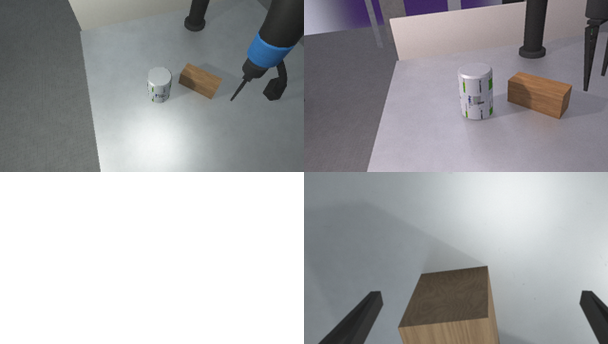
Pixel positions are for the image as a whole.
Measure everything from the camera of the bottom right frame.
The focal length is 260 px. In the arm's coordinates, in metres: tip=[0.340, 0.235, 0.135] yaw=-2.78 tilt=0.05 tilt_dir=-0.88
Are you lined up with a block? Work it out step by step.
Block: at (452, 326)
Where the gripper would land: (484, 205)
Offset right in the picture ≈ -0.018 m
Offset up in the picture ≈ -0.052 m
Picture right, in the arm's axes = (cos(yaw), sin(yaw)) = (cos(-2.78), sin(-2.78)) = (-0.935, -0.354)
Picture up, in the arm's axes = (-sin(yaw), cos(yaw)) = (0.354, -0.935)
Move = offset right * picture right + offset up * picture up = -0.018 * (-0.935, -0.354) + (-0.052) * (0.354, -0.935) = (-0.002, 0.055) m
Target = tip + move = (0.340, 0.235) + (-0.002, 0.055) = (0.338, 0.290) m
Length of the move = sqrt((-0.002)^2 + 0.055^2) = 0.055 m
Lined up (within 0.02 m)? 0.055 >= 0.02, so no
